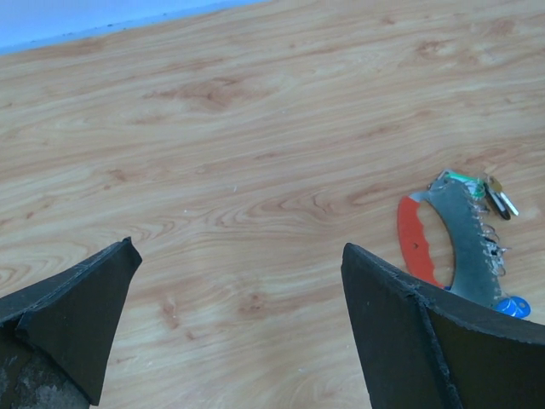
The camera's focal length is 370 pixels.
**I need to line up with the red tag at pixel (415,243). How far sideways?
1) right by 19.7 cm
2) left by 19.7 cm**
1

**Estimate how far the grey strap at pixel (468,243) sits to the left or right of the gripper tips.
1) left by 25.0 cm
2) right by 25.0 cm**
2

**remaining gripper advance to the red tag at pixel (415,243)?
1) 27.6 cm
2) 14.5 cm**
2

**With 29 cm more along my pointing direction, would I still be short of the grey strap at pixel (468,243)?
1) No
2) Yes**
1

